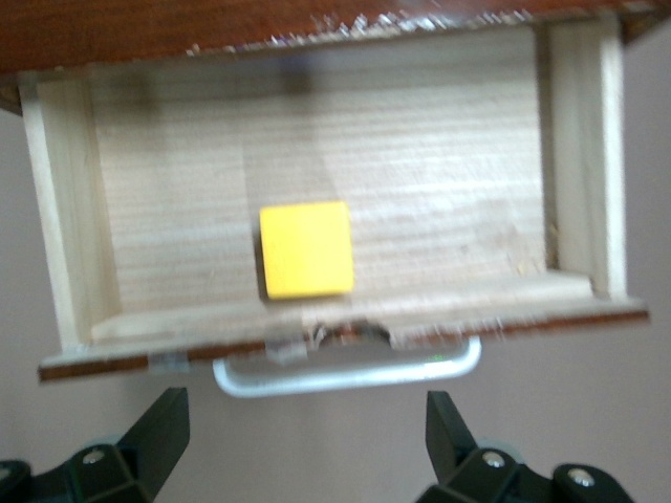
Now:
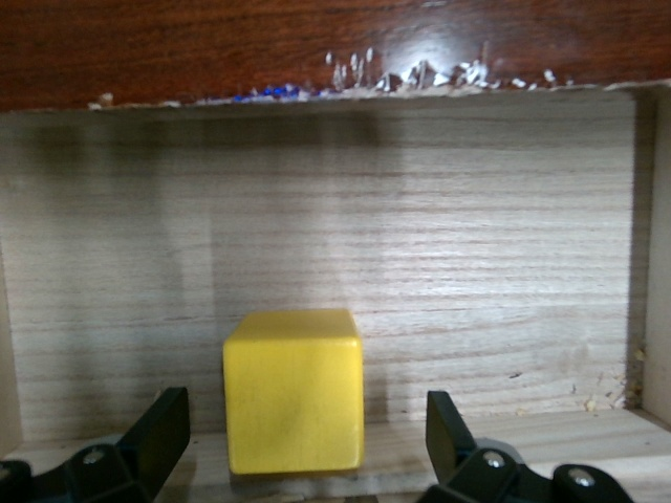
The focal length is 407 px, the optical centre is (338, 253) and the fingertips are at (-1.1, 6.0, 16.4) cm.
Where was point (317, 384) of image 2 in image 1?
[320, 234]
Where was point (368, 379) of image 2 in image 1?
[358, 255]
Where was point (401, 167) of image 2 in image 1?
[371, 103]
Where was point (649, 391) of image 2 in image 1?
[563, 253]
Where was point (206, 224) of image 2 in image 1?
[239, 152]
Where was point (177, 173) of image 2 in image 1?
[218, 117]
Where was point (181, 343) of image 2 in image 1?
[226, 236]
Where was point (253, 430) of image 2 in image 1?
[281, 265]
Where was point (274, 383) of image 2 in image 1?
[293, 232]
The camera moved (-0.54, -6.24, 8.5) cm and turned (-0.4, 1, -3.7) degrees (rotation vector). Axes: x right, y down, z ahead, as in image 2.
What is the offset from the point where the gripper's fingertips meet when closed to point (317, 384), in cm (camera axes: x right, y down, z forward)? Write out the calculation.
Same point in image 1: (320, 234)
Lens distortion: small
Corrected for the turn = (320, 234) rotated by (0.4, -1, 3.7) degrees = (314, 230)
Disparity in y = 230 - 384 = -154 px
Pixels from centre = 230 - 253 = -23 px
Depth = (focal length * move down - pixels from centre * move ahead) / disparity = (407 * (-6.24) - (-23) * 8.5) / (-154) = (-2539.68 - (-195.5)) / (-154) = -2344.18 / (-154) = 15.2 cm
Right of the camera = (x - centre x) * depth / focal length = (317 - 338) * 15.2 / 407 = -0.8 cm
Down from the camera = (y - centre y) * depth / focal length = (384 - 253) * 15.2 / 407 = 4.9 cm
Offset = (right, down, depth) - fingertips = (-0.8, 4.9, 15.2) - (-1.1, 6.0, 16.4) = (0.3, -1.1, -1.2) cm
Is that point where the fingertips would close? maybe
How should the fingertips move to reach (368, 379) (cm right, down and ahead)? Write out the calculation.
Same point in image 1: (358, 255)
Lens distortion: small
Corrected for the turn = (358, 255) rotated by (0.4, -1, 3.7) degrees = (351, 253)
Disparity in y = 253 - 379 = -126 px
Pixels from centre = 253 - 253 = 0 px
Depth = (focal length * move down - pixels from centre * move ahead) / disparity = (407 * (-6.24) - 0 * 8.5) / (-126) = (-2539.68 - 0) / (-126) = -2539.68 / (-126) = 20.2 cm
Right of the camera = (x - centre x) * depth / focal length = (368 - 338) * 20.2 / 407 = 1.5 cm
Down from the camera = (y - centre y) * depth / focal length = (379 - 253) * 20.2 / 407 = 6.3 cm
Offset = (right, down, depth) - fingertips = (1.5, 6.3, 20.2) - (-1.1, 6.0, 16.4) = (2.6, 0.3, 3.8) cm
Is that point where the fingertips would close? no
